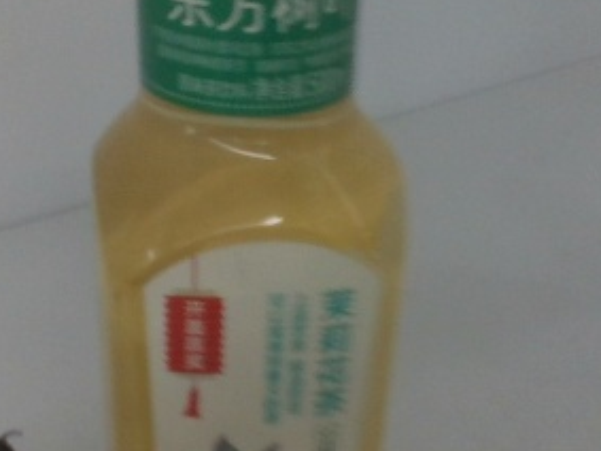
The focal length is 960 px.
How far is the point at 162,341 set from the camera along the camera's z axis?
0.17 meters

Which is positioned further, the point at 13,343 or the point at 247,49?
the point at 13,343

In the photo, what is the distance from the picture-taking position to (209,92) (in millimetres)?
161

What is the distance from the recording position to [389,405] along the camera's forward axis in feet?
1.07

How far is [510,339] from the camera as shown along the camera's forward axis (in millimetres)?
366

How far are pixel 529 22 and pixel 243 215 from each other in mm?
465

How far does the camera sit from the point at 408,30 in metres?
0.53

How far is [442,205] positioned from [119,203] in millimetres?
306

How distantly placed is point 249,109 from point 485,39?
0.43 meters

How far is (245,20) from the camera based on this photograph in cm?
15.6

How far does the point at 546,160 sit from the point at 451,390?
0.689ft

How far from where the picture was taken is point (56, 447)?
0.983 ft

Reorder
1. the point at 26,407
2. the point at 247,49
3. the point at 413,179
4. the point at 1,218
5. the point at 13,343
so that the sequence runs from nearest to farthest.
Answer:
1. the point at 247,49
2. the point at 26,407
3. the point at 13,343
4. the point at 1,218
5. the point at 413,179

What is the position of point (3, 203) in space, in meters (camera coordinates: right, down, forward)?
(-0.130, -0.010, 0.420)

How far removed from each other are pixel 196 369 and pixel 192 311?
12mm

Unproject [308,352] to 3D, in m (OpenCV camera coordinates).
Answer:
(0.002, 0.023, 0.176)

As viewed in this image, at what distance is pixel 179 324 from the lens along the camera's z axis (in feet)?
0.56

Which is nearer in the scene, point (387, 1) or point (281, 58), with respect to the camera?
point (281, 58)

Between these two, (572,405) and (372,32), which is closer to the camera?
(572,405)

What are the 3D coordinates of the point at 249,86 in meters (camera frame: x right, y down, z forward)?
(-0.008, -0.023, 0.160)

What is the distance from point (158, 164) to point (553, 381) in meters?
0.22

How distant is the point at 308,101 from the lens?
6.52 inches

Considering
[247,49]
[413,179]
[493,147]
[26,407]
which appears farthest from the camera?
[493,147]
